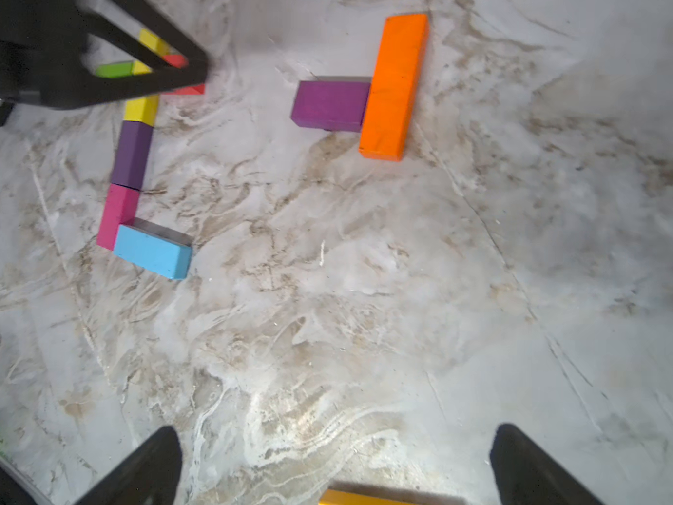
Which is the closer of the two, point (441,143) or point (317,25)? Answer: Point (441,143).
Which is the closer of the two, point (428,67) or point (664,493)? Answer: Point (664,493).
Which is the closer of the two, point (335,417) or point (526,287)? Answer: Point (526,287).
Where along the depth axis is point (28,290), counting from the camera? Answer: Roughly 40.2 centimeters.
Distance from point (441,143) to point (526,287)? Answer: Roughly 9.9 centimeters.
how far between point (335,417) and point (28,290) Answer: Roughly 41.7 centimeters.
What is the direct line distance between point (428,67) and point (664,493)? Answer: Roughly 25.8 centimeters.
